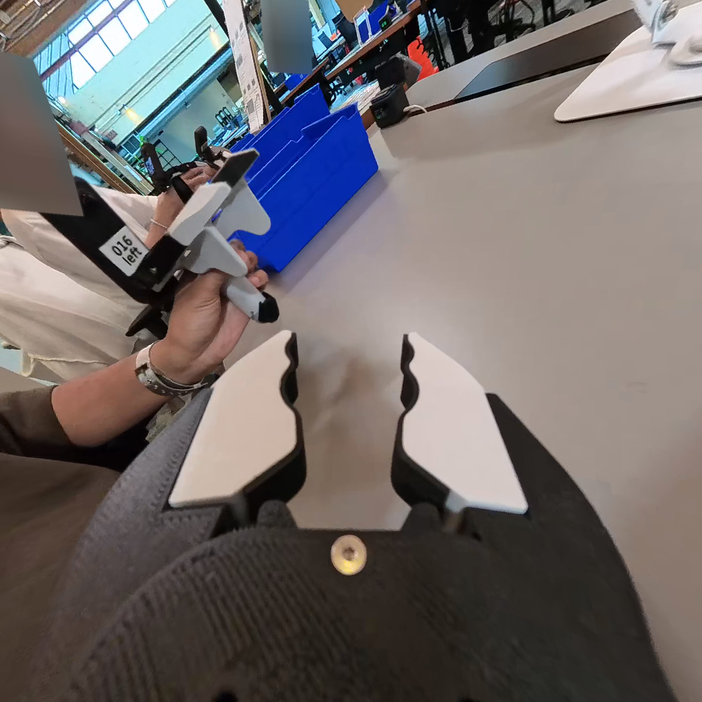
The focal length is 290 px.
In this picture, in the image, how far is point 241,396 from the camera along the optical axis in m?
0.09

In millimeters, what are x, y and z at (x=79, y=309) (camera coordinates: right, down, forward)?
(-951, -146, 1033)

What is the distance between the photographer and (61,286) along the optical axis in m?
1.05

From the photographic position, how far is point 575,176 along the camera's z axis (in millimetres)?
259

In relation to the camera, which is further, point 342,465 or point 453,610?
point 342,465

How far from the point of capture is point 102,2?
414.4 cm

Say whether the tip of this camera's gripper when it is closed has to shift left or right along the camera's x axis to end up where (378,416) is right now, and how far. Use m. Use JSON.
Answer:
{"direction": "right", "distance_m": 0.021}

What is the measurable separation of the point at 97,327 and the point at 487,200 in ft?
4.20

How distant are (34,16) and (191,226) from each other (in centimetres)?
680.2

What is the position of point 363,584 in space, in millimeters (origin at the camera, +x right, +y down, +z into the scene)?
(2, 37, 47)

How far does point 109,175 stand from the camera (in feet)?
14.58

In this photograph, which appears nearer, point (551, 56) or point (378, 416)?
point (378, 416)

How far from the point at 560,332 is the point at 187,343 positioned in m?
0.30

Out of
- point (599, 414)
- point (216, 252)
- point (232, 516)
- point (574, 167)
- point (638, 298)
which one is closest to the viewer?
point (232, 516)

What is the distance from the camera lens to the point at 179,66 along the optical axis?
499.8cm

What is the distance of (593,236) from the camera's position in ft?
0.70

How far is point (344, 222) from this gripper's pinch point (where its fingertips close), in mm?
392

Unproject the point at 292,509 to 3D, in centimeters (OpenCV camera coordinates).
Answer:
(-4.4, 11.9, 22.0)

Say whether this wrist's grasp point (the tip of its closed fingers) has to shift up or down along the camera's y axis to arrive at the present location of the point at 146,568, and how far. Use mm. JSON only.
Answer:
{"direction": "down", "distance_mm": 45}

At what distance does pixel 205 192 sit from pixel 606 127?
0.36 m

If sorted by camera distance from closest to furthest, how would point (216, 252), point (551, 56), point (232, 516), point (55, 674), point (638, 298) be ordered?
1. point (55, 674)
2. point (232, 516)
3. point (638, 298)
4. point (216, 252)
5. point (551, 56)

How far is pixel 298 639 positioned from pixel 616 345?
20.6cm

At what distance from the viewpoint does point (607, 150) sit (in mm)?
255

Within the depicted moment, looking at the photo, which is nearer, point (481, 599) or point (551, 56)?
point (481, 599)

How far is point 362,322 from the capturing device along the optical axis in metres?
0.30

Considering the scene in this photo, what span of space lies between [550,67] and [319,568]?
61.6 centimetres

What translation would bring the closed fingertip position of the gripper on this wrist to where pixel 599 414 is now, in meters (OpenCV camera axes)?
(0.129, 0.040, 0.007)
